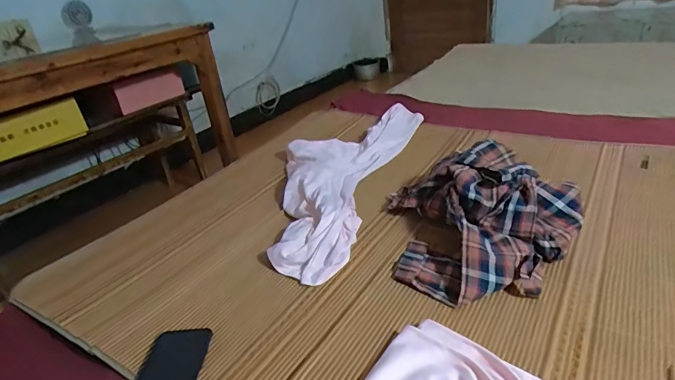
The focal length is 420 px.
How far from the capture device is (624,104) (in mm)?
1219

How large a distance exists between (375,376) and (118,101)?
1.276 metres

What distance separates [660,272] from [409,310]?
390 millimetres

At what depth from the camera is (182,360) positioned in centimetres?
57.0

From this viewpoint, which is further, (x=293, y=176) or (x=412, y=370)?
(x=293, y=176)

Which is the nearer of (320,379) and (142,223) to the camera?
(320,379)

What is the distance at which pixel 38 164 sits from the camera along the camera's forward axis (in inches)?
64.67

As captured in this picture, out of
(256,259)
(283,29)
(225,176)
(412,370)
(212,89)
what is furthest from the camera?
(283,29)

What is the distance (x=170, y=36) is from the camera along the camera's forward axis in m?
1.323

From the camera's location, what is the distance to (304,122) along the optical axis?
4.034 ft

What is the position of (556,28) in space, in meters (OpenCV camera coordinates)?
(1.206, -0.890, 2.342)

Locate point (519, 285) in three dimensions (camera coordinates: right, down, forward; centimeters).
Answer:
(27.0, 14.1, 63.2)

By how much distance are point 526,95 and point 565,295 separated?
920mm

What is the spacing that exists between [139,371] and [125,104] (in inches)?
43.05

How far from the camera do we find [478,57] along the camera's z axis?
5.503ft

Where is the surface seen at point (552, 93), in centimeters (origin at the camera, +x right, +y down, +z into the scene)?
(68.0, -30.7, 134.7)

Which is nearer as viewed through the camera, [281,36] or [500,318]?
[500,318]

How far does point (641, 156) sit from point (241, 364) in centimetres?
93.5

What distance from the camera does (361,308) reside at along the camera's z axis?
0.635m

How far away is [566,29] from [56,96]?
2.384 meters

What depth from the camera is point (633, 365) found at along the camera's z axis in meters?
0.509

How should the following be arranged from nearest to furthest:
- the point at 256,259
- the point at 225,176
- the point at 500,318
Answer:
the point at 500,318 < the point at 256,259 < the point at 225,176

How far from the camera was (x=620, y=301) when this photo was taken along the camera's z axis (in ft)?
1.966
